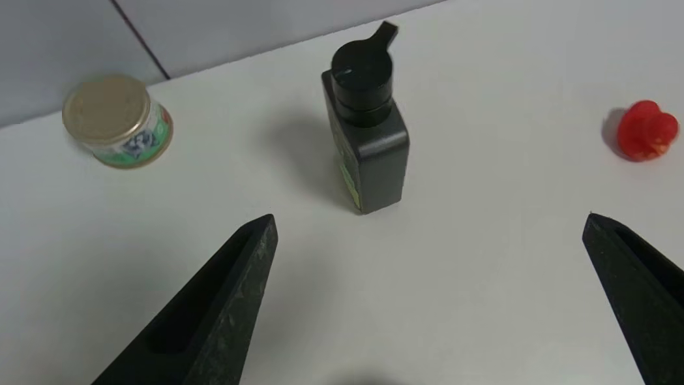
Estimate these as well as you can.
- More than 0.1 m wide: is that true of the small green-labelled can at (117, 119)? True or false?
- False
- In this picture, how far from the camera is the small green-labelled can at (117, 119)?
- Approximately 31.6 cm.
